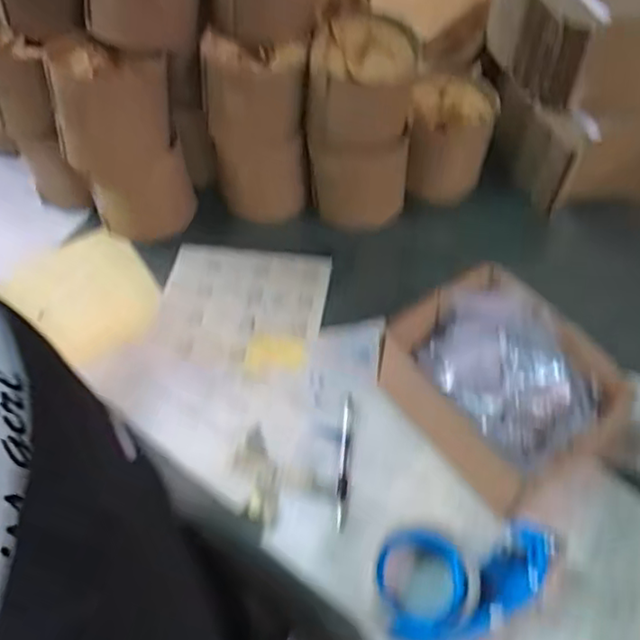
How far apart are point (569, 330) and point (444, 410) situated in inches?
5.48

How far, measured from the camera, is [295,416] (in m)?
0.651

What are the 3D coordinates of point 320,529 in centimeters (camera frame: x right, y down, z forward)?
(0.0, 18.7, 56.9)

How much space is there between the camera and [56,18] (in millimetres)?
672

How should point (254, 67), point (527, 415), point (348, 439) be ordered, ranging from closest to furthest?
point (527, 415), point (348, 439), point (254, 67)

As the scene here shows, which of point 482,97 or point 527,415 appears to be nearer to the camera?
point 527,415

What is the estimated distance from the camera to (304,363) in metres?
0.667

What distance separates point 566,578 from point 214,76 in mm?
599

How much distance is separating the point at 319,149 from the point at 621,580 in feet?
1.739

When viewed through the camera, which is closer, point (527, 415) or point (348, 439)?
point (527, 415)

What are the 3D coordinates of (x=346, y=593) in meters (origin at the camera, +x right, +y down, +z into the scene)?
(0.022, 0.228, 0.532)

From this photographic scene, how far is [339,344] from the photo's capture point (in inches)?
27.73

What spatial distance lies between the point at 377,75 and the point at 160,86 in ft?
0.796

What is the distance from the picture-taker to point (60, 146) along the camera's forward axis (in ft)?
2.380

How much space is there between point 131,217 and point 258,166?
16.6 centimetres

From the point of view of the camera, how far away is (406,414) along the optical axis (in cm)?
61.8

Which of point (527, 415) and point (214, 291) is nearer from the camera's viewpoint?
point (527, 415)

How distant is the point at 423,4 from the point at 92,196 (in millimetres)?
550

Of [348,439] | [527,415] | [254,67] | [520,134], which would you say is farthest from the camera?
[520,134]

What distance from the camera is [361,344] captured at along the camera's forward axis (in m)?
0.689

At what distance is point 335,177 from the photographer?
0.765 m

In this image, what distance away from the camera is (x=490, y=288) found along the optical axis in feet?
2.025

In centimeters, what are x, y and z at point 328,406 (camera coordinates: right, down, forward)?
(0.9, 8.8, 64.4)
